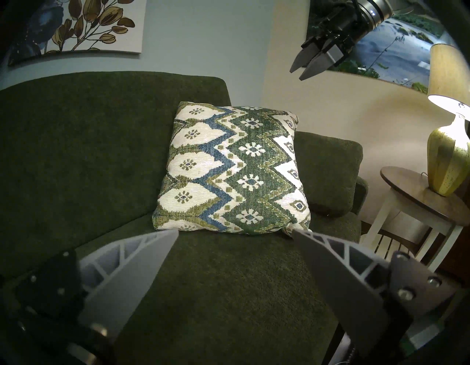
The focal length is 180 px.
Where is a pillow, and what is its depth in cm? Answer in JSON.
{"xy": [232, 180], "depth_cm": 41.1}
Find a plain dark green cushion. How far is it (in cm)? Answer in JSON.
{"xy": [328, 161], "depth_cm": 56.8}
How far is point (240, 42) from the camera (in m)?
1.185
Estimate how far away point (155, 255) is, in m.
0.091
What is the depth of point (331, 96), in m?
1.337
